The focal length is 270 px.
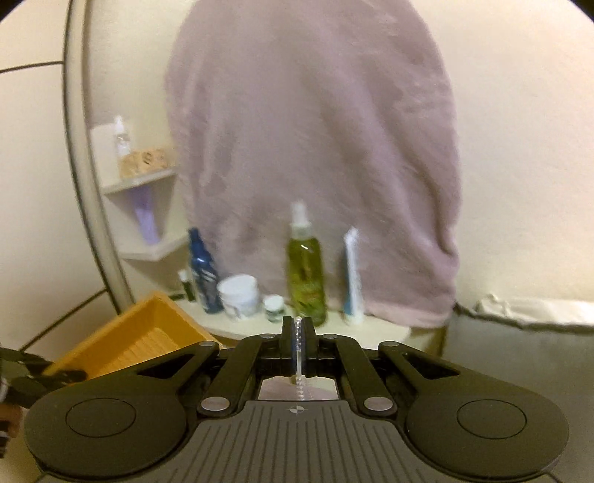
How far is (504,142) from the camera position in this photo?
0.820ft

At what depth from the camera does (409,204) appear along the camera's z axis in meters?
0.308

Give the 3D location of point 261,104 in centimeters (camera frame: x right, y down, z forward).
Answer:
(-4.3, -19.5, 32.4)

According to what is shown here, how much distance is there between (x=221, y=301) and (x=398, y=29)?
1.506 feet

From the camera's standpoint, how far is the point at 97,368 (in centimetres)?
32.5

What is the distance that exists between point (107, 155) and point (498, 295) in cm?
70.0

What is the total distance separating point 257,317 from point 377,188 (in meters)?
0.263

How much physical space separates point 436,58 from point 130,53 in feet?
1.882

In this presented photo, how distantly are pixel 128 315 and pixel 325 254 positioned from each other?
32.8 cm

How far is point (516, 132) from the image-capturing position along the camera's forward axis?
237mm

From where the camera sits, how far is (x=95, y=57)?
424 millimetres

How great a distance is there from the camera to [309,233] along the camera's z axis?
0.348 metres

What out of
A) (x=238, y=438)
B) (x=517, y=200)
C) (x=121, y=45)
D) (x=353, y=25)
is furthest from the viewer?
(x=121, y=45)

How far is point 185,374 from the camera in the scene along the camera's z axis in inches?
2.56

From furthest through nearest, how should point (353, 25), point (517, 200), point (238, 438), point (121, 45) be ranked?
point (121, 45) > point (517, 200) > point (353, 25) > point (238, 438)

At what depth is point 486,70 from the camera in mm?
219

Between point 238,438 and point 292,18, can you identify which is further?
point 292,18

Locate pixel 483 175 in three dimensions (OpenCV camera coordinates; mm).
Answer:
(240, -99, 281)

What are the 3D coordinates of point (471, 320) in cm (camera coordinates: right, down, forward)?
(21.7, 8.1, 28.1)

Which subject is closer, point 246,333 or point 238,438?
point 238,438

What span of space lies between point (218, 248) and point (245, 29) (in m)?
0.346

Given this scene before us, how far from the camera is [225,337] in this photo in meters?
0.451

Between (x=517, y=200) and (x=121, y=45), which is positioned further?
(x=121, y=45)
